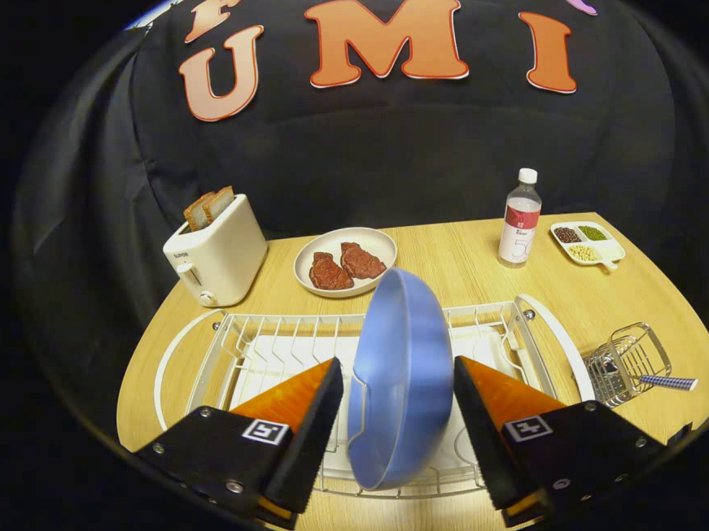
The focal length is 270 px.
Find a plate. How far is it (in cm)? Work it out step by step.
Position in the image: (374, 241)
Edge pixels: (296, 275), (397, 249)
Apparent size = √((397 − 296)² + (275 − 249)²) = 104 px
True size ≈ 19.6 cm
Depth = focal length × true size / apparent size = 270 × 19.6 / 104 = 50.9 cm
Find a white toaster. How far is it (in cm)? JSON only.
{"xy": [215, 256], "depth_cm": 35.2}
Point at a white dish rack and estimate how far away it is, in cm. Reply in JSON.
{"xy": [273, 346], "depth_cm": 33.5}
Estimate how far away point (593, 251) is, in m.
0.436
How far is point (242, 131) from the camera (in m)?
0.511
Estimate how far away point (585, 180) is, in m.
0.595
